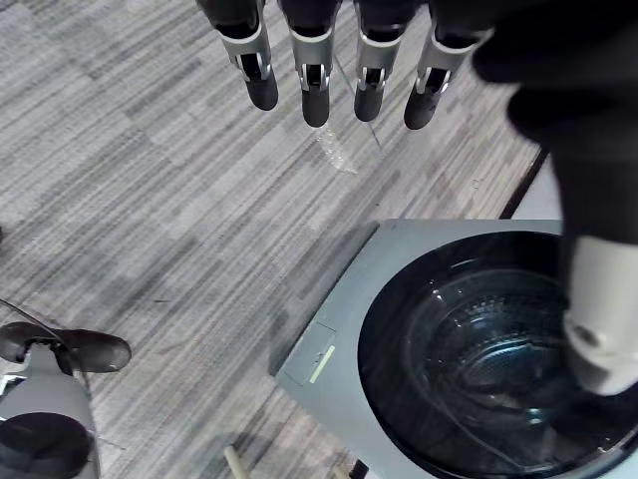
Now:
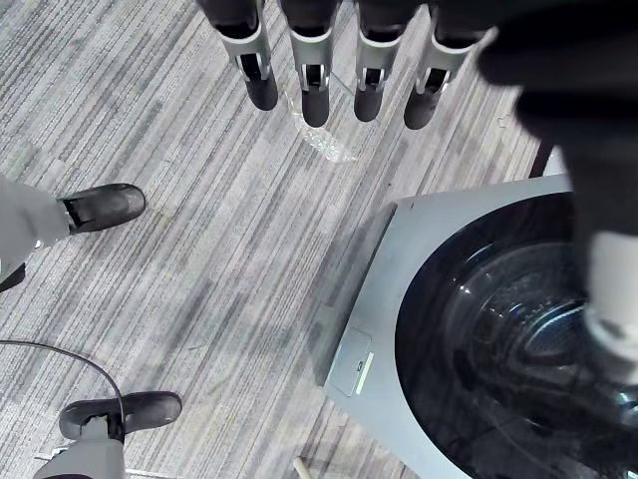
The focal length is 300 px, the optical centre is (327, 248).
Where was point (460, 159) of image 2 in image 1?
[438, 203]
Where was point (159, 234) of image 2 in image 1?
[161, 178]
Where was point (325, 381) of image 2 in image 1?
[278, 370]
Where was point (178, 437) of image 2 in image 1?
[116, 391]
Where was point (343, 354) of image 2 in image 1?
[303, 348]
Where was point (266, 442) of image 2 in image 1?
[205, 419]
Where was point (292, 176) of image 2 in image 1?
[298, 167]
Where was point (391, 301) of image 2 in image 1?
[361, 304]
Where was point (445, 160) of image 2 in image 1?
[426, 200]
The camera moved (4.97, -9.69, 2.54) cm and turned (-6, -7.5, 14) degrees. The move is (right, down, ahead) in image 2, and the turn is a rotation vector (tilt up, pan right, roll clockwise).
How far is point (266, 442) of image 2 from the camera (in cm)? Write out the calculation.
In image 1: (205, 419)
Lens distortion: small
Without the rotation = (205, 419) rotated by (6, 7.5, -14) degrees = (290, 392)
Disparity in y = 392 - 442 = -50 px
Pixels from centre = 392 - 248 = 144 px
Depth = (focal length * move down - pixels from centre * move ahead) / disparity = (300 * (-9.69) - 144 * 2.54) / (-50) = (-2907 - 365.76) / (-50) = -3272.76 / (-50) = 65.5 cm
